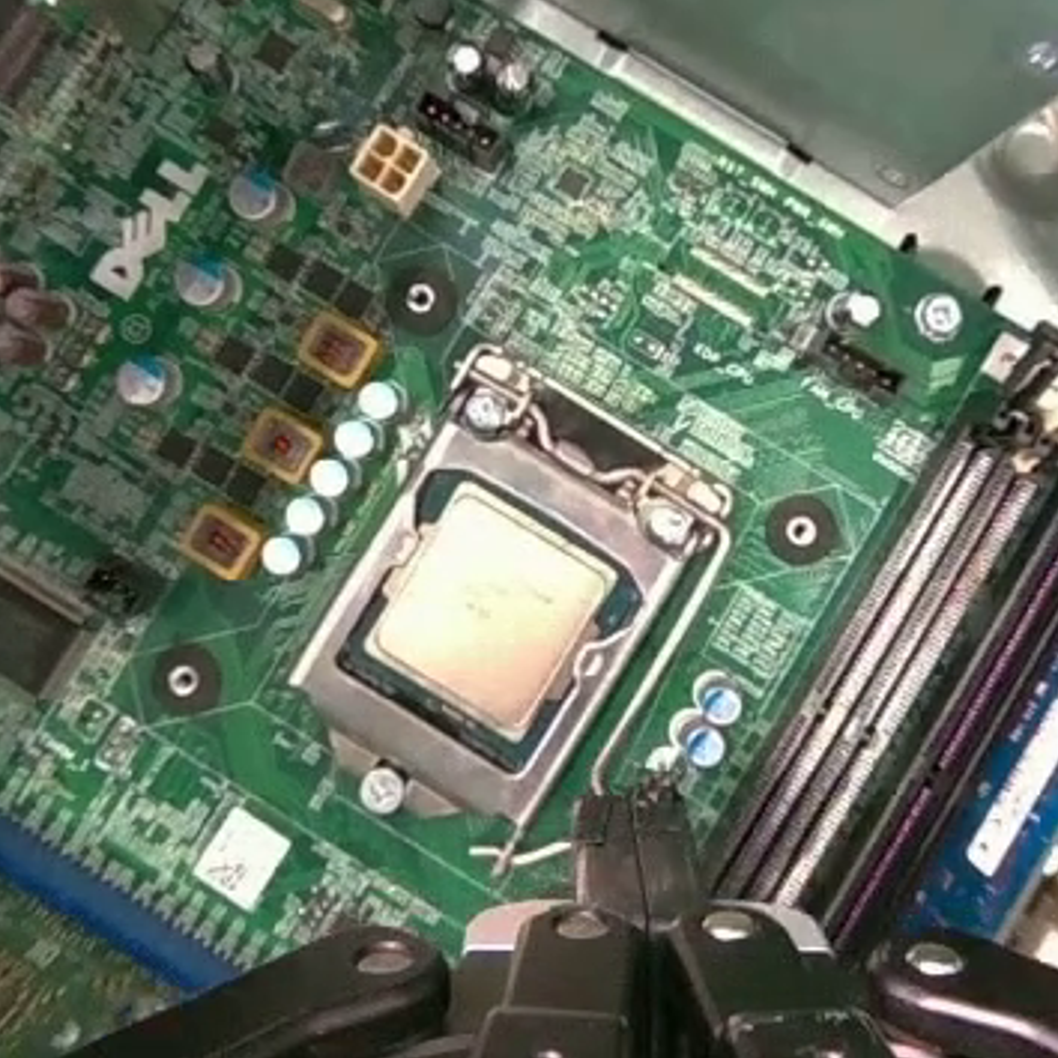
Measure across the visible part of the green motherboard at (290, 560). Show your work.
Real span ≈ 16.2 cm
Edges: (104, 879), (582, 64)
Apparent span = sqrt((582 - 104)^2 + (879 - 64)^2) = 945 px
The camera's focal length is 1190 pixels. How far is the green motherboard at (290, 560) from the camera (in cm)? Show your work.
Depth = focal length * real span / apparent span = 1190 * 16.2 / 945 = 20.4 cm
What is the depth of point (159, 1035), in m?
0.09
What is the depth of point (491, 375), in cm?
20.2
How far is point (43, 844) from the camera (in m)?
0.20
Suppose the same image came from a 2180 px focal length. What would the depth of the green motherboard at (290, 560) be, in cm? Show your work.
Depth = focal length * real span / apparent span = 2180 * 16.2 / 945 = 37.4 cm
